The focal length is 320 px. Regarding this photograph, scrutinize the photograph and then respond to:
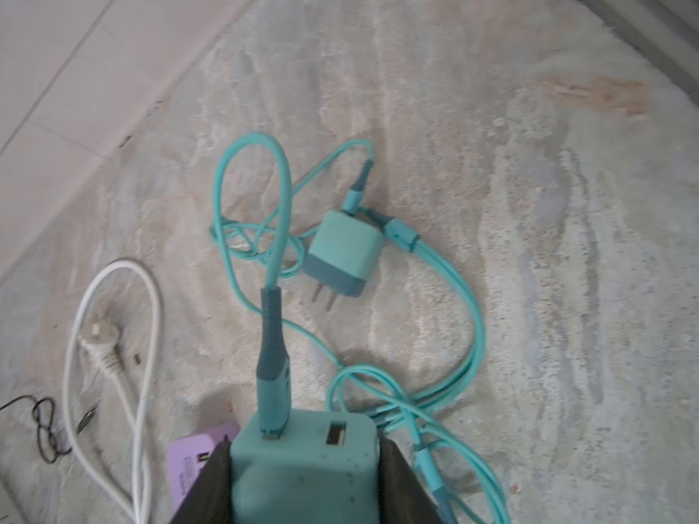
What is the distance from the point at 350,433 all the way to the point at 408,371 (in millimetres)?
140

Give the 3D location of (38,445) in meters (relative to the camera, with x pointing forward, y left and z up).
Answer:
(0.317, 0.358, -0.198)

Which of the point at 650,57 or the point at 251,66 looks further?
the point at 251,66

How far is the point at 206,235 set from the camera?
29.1 centimetres

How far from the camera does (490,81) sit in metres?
0.23

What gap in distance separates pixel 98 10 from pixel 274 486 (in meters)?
0.40

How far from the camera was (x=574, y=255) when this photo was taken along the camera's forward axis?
0.657 ft

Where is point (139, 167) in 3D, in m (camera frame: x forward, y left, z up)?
(0.338, 0.237, 0.099)

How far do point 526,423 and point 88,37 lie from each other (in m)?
0.46

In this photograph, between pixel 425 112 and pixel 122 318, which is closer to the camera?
pixel 425 112

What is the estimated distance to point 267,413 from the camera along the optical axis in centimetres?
8.0

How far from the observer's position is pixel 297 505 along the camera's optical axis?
74mm

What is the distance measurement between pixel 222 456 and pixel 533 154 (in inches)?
8.91

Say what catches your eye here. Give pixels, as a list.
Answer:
- teal cable (273, 315)

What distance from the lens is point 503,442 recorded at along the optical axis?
0.19 meters

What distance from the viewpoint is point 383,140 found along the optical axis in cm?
24.9

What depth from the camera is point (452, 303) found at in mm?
215

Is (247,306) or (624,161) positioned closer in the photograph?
(624,161)
